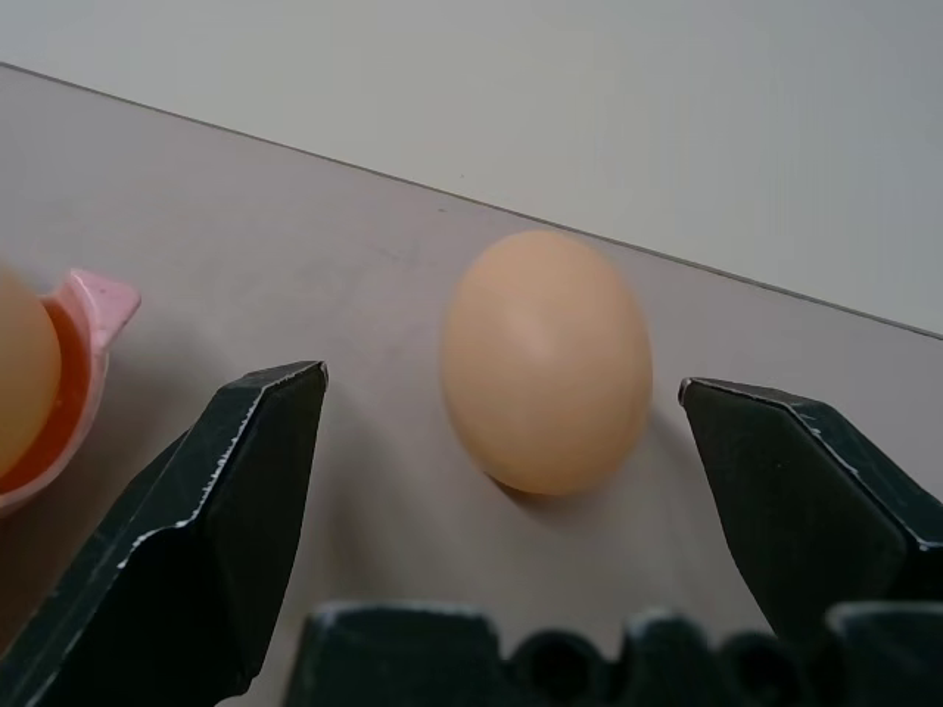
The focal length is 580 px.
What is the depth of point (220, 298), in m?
0.125
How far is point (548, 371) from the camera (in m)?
0.096
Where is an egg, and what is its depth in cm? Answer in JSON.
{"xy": [545, 354], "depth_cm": 9.7}
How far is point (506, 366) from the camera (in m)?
0.099
